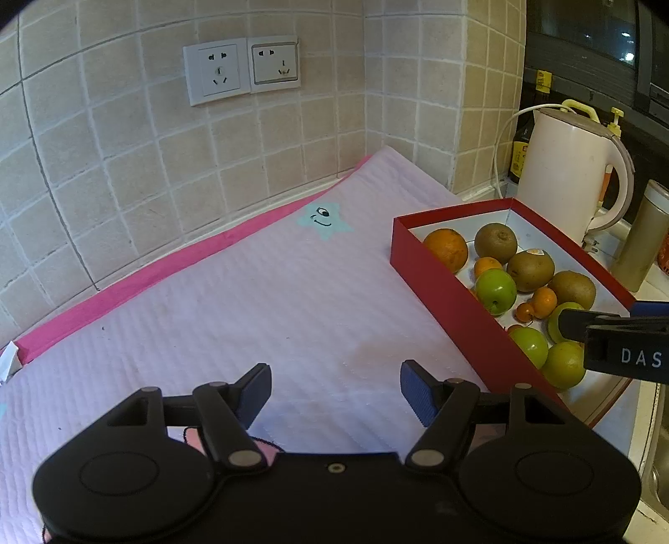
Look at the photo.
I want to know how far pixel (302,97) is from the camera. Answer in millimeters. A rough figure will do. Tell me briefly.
Seen from the camera, pixel (302,97) lies at a depth of 406 mm.
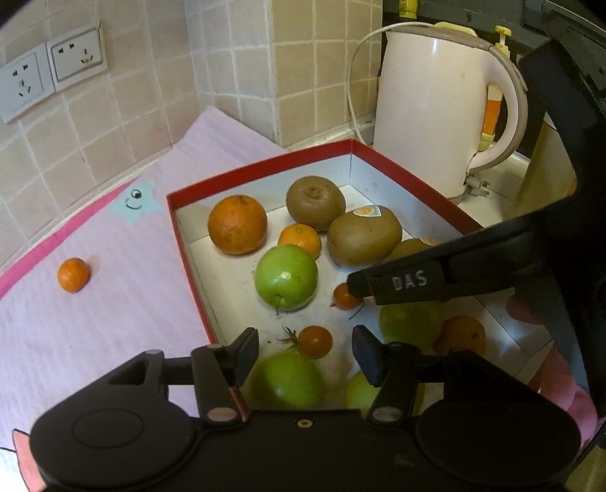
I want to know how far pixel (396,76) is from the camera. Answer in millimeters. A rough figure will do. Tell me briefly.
Seen from the camera, pixel (396,76) lies at a depth of 273 mm.
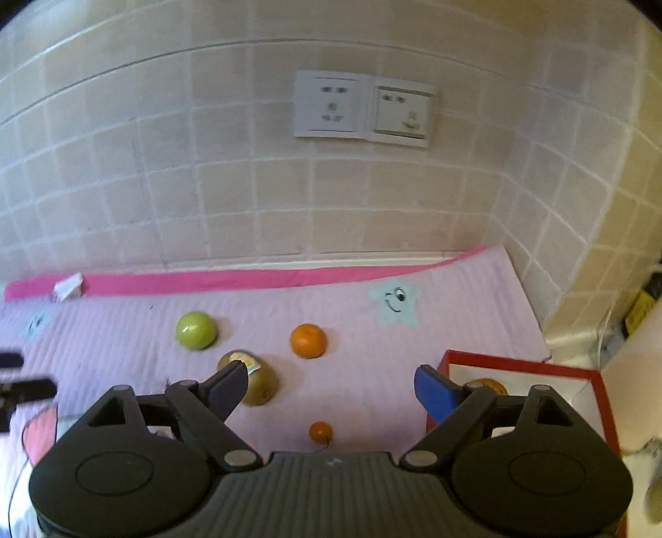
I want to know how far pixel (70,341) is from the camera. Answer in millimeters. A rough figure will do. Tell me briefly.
Seen from the camera, pixel (70,341) lies at a depth of 321 mm.
